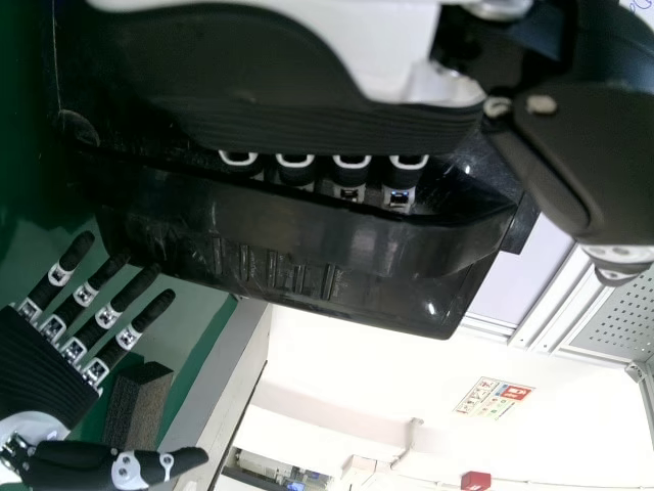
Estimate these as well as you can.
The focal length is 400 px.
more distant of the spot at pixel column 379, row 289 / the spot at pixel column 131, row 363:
The spot at pixel column 131, row 363
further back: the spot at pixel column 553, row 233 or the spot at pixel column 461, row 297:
The spot at pixel column 553, row 233
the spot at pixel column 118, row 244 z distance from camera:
0.255 meters
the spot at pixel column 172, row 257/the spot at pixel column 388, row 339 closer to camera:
The spot at pixel column 172, row 257
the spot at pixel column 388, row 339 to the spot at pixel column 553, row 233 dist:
0.433 meters
